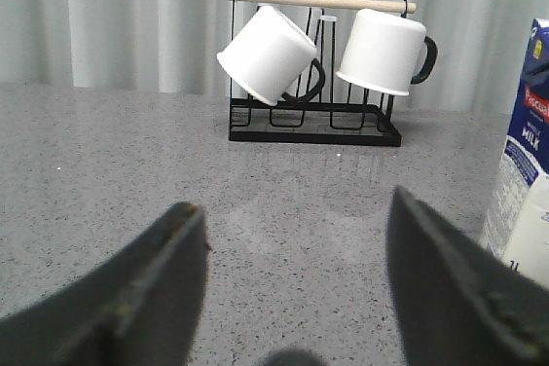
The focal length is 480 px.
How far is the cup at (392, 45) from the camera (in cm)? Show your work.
Real size ~ 8.8 cm
Edges: (377, 90), (402, 17)
Apparent size = sqrt((402 - 377)**2 + (90 - 17)**2) = 77 px
Depth = focal length * real size / apparent size = 480 * 8.8 / 77 = 54.9 cm
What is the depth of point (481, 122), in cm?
76.2
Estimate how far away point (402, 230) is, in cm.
10.8
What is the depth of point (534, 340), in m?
0.06
